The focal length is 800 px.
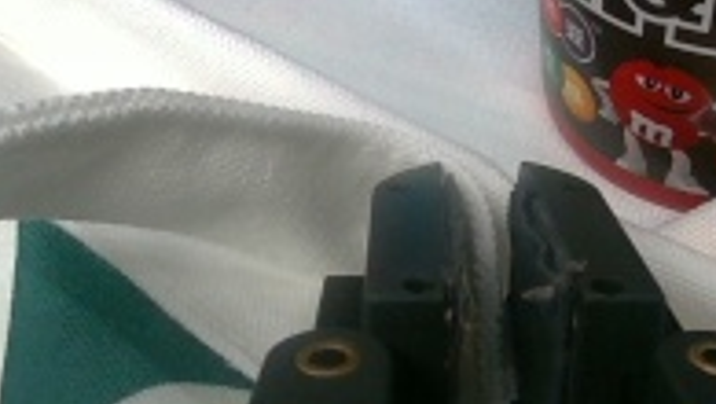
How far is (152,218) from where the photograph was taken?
0.096 m

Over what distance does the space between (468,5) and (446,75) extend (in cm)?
2.0

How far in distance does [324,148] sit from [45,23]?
0.198 ft

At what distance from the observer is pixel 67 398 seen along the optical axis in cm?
10.8

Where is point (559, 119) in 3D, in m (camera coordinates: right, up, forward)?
(0.035, 0.014, 0.138)

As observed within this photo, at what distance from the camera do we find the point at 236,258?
0.345ft

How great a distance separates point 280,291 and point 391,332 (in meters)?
0.034

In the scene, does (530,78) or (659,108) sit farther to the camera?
(530,78)

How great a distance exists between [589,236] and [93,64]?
0.266ft

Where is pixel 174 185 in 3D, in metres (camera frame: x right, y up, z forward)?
(-0.021, 0.002, 0.093)

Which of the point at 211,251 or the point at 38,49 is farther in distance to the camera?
the point at 38,49

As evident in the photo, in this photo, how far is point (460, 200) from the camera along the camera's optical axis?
9.7 centimetres

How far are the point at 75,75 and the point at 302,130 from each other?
0.043 metres

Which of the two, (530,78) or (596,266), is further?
(530,78)

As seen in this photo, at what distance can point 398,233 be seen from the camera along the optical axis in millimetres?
83

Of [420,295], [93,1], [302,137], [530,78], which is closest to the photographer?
[420,295]

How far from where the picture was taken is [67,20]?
12.7 cm

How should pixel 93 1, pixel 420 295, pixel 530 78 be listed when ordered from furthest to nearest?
pixel 530 78
pixel 93 1
pixel 420 295

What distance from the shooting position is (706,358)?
6.8 cm

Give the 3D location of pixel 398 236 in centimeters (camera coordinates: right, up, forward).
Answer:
(0.4, -0.4, 8.3)

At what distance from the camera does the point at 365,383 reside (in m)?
0.065

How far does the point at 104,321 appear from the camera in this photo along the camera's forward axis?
0.405 ft

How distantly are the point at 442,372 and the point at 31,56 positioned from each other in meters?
0.091
